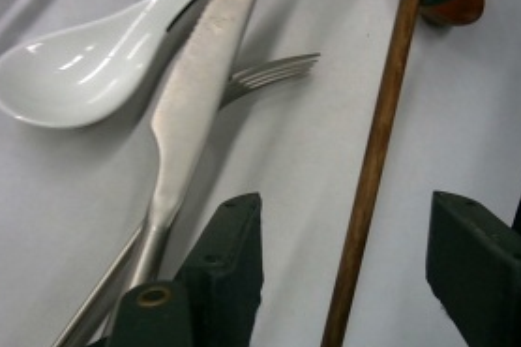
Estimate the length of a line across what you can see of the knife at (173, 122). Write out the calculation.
Actual size ≈ 2.0 cm
Opposite edges: (152, 114), (206, 135)
Size in the image = sqrt((206 - 152)^2 + (135 - 114)^2) = 58 px
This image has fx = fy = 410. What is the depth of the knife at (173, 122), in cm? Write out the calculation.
Depth = focal length * actual size / size in the image = 410 * 2.0 / 58 = 14.1 cm
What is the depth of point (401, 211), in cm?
18.1
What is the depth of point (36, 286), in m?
0.148
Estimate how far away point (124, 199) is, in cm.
16.1
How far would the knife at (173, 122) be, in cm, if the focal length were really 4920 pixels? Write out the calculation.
Depth = focal length * actual size / size in the image = 4920 * 2.0 / 58 = 169.7 cm
